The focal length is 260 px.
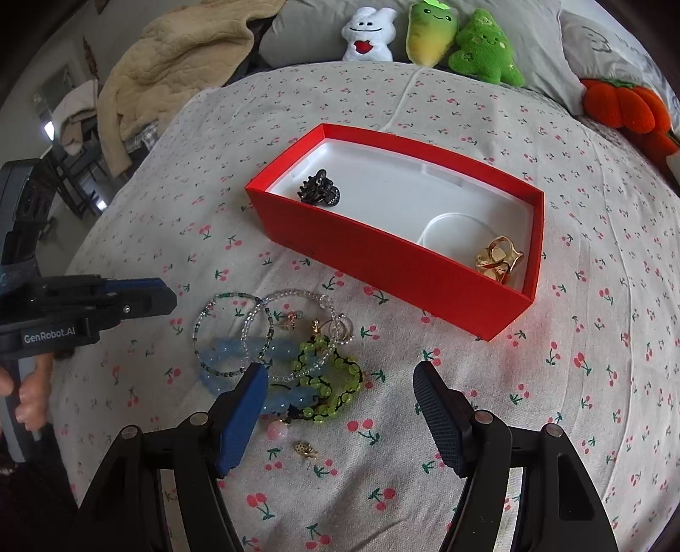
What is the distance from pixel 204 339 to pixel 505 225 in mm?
211

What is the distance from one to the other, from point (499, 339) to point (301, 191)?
15.4 centimetres

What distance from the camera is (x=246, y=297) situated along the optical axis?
0.173m

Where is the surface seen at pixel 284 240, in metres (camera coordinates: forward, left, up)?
(0.184, 0.041, 0.042)

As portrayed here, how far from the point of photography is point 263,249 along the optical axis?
0.193 metres

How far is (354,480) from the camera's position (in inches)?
4.44

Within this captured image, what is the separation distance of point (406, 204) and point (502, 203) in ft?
0.217

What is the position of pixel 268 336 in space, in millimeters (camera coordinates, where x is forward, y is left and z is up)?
(160, 46, -24)

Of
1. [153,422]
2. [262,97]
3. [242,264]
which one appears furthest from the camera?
[262,97]

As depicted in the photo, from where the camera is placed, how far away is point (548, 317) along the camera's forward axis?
13.7 centimetres

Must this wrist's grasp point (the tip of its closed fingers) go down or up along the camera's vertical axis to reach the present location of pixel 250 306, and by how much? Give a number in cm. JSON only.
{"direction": "up", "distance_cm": 3.1}

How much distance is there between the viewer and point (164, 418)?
0.427ft

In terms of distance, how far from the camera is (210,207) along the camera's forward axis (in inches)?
8.74

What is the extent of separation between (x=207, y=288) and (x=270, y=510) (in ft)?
0.513

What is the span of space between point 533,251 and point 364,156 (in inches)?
5.26

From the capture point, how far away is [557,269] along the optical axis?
0.151m

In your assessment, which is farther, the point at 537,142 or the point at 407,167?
the point at 537,142

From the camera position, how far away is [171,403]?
5.38 inches

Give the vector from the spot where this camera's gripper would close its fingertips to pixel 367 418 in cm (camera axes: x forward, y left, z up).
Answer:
(-0.1, -1.3, -2.7)

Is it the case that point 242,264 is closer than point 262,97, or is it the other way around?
point 242,264

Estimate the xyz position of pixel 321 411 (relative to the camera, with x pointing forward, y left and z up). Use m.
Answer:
(0.132, 0.011, -0.061)

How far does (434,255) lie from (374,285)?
0.061 m

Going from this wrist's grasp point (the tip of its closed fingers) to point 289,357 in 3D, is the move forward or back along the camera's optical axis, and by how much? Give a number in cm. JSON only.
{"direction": "forward", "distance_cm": 2.3}

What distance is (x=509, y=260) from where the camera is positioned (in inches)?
4.08

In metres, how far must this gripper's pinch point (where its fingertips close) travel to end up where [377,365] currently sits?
0.022

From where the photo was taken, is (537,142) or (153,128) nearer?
(537,142)

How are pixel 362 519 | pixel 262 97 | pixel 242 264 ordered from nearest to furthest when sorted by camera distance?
pixel 362 519 < pixel 242 264 < pixel 262 97
